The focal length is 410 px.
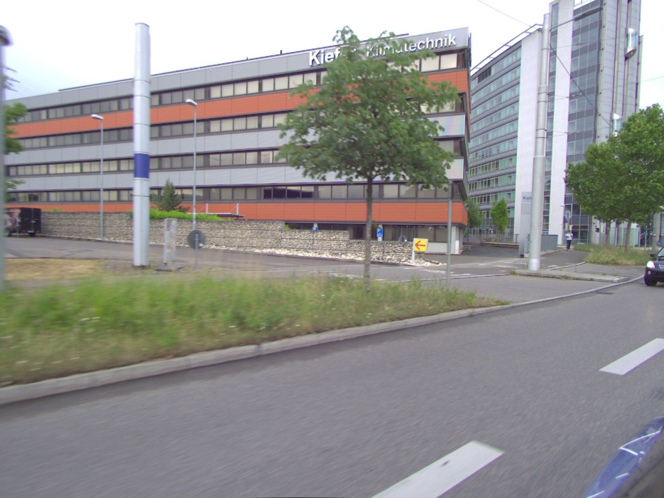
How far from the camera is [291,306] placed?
6955mm

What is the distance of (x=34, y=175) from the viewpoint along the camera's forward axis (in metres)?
59.3

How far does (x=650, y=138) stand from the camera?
29749 millimetres

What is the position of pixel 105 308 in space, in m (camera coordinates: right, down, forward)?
(-3.06, 0.78, 5.36)

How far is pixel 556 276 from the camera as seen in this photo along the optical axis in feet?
58.9

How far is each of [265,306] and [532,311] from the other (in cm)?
649

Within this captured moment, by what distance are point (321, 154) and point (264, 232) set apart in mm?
16246

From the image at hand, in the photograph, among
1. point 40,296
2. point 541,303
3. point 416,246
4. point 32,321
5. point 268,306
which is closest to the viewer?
point 32,321

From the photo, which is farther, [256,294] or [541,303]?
[541,303]

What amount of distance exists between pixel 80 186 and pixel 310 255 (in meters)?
49.8

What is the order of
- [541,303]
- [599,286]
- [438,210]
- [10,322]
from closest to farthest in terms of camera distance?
1. [10,322]
2. [541,303]
3. [599,286]
4. [438,210]

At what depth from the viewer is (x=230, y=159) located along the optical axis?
53583 mm

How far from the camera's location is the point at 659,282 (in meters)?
16.8

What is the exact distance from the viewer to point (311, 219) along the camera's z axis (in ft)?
147

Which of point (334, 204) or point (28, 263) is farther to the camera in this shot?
point (334, 204)

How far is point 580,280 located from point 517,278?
8.85 ft

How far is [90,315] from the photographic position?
5.42 m

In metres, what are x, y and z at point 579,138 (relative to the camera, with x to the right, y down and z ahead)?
(41.81, -18.06, 73.12)

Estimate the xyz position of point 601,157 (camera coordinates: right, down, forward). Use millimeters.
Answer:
(19019, -6236, 30594)

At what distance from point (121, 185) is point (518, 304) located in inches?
2166

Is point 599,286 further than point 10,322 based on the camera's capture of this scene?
Yes

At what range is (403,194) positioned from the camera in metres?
42.0

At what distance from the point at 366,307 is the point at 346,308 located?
41 cm
